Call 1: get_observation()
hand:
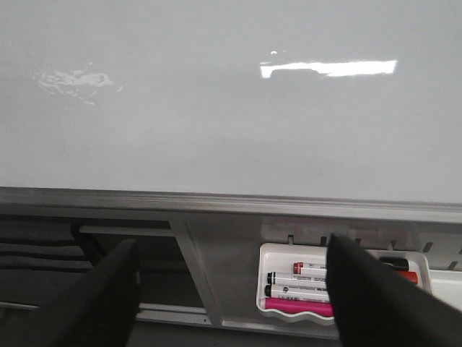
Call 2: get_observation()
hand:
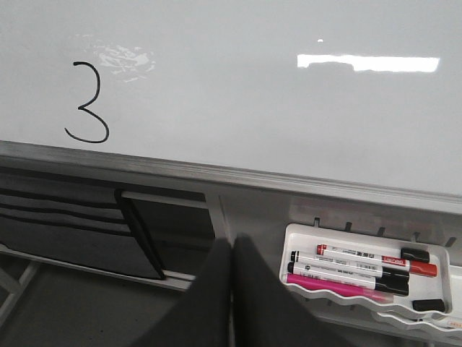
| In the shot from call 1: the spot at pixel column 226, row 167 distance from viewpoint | 335 mm |
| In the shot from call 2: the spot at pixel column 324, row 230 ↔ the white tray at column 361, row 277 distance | 73 mm |
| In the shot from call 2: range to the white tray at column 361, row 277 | 441 mm |
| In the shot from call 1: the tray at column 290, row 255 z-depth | 453 mm |
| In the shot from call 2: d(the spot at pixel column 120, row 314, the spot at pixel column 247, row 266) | 1209 mm |
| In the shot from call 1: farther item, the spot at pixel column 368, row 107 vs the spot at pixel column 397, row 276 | The spot at pixel column 368, row 107 |
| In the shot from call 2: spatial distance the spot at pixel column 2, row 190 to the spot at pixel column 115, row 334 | 709 mm |
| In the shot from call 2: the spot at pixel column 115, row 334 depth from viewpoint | 1110 mm |
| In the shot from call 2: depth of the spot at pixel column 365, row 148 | 339 mm |
